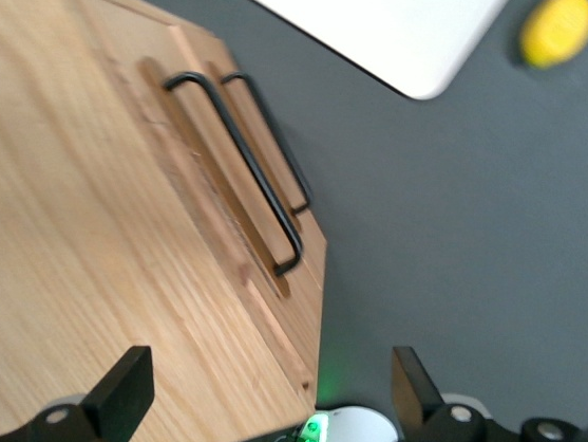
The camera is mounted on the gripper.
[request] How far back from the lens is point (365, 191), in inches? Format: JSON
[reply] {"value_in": 22.8}
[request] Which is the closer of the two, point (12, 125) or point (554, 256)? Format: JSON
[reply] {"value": "point (12, 125)"}
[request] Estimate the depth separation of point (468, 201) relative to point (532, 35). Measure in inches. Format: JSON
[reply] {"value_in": 3.9}
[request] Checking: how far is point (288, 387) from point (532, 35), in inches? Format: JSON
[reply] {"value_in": 18.5}
